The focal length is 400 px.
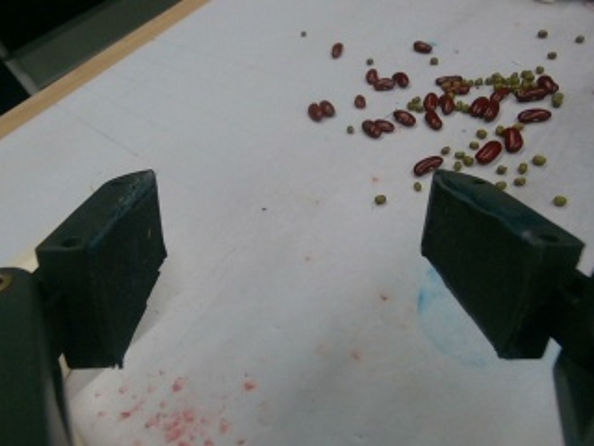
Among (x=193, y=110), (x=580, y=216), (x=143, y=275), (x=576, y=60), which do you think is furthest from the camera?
(x=193, y=110)

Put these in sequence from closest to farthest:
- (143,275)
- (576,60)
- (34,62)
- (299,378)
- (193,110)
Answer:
(143,275) → (299,378) → (576,60) → (193,110) → (34,62)

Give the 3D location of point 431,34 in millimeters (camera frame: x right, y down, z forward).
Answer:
(100, -141, 307)

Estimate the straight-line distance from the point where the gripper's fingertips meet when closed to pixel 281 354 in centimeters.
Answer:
8.9

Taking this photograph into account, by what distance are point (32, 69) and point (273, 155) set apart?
5.201ft

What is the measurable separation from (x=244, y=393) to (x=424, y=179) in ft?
0.46

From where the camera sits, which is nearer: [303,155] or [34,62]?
[303,155]

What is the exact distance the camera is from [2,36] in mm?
1310

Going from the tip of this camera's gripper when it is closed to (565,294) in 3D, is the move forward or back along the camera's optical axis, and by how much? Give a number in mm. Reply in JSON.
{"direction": "back", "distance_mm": 30}

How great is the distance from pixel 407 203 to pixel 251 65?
0.646 ft

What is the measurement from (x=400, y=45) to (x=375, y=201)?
156mm

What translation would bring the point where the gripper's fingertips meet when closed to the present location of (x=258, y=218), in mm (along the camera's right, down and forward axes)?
(-20, 2, 117)

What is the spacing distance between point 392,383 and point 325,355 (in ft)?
0.09

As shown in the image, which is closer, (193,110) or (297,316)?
(297,316)

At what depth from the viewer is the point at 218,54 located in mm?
360

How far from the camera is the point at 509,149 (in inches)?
8.55

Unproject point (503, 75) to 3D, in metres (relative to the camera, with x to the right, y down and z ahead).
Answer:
(0.129, -0.093, 0.260)

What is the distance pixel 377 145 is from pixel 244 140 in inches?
3.53

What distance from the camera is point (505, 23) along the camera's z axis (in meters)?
0.30

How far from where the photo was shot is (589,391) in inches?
2.59

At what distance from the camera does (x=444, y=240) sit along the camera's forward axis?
0.342 ft

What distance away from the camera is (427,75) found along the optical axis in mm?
276

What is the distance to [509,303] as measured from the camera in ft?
0.27

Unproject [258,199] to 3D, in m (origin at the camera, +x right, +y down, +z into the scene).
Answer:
(-0.023, -0.013, 0.234)

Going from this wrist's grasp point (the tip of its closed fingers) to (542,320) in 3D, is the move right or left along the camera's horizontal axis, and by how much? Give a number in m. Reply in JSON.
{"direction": "right", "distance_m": 0.050}

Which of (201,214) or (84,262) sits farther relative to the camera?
(201,214)

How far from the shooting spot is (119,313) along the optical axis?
0.08 metres
